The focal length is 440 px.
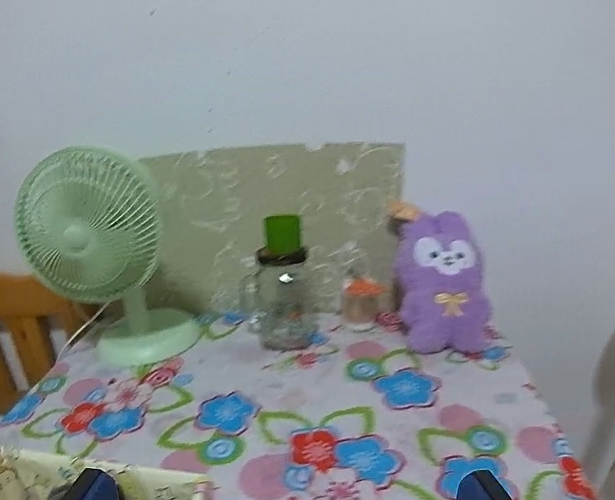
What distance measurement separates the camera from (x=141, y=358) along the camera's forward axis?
601mm

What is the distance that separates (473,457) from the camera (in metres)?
0.384

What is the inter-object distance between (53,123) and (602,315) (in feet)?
3.582

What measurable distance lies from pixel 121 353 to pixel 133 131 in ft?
1.224

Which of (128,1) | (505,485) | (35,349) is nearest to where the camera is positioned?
(505,485)

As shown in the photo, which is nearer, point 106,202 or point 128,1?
point 106,202

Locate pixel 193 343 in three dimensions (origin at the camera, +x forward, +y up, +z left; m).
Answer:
(0.653, -0.141, 0.177)

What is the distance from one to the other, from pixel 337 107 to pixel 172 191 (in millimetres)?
303

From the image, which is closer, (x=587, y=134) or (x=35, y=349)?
(x=587, y=134)

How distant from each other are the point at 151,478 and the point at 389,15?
2.257 ft

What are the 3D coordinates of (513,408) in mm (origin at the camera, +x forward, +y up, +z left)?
(459, -177, -251)

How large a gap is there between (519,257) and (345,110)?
0.380 metres

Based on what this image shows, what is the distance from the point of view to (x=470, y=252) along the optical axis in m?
0.630

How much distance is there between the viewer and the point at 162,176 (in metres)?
0.713

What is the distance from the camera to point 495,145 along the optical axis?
0.663 metres

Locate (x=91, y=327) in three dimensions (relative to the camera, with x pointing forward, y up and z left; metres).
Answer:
(0.739, -0.130, 0.403)

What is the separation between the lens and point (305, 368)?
57.0cm

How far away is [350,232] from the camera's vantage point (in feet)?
2.362

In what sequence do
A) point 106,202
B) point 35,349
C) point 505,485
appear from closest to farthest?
point 505,485, point 106,202, point 35,349

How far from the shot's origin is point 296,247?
1.971 ft

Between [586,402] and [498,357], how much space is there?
407mm

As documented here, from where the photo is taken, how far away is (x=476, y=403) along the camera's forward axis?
474 millimetres
